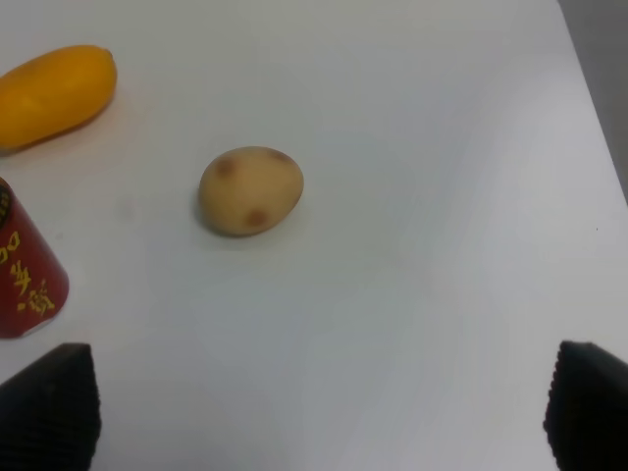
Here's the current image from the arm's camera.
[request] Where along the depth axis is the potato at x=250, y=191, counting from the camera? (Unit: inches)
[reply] 16.1 in
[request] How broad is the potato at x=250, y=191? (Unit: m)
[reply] 0.073 m
